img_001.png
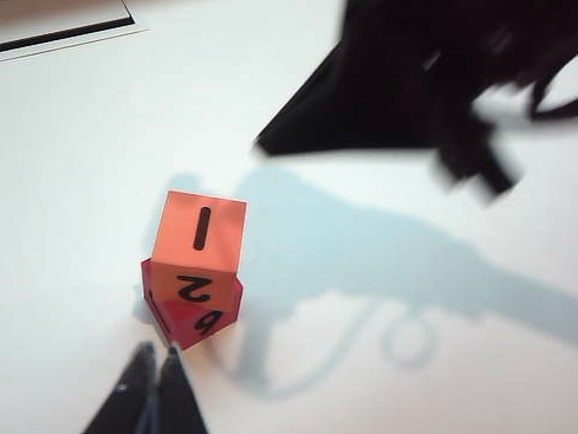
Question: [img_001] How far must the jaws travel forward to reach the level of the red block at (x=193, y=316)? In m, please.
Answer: 0.184

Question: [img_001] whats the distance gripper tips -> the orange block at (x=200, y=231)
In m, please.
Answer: 0.226

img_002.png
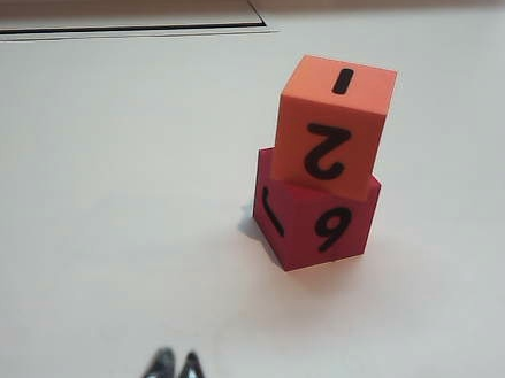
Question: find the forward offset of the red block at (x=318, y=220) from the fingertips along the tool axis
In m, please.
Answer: 0.163

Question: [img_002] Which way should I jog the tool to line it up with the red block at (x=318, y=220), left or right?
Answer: right

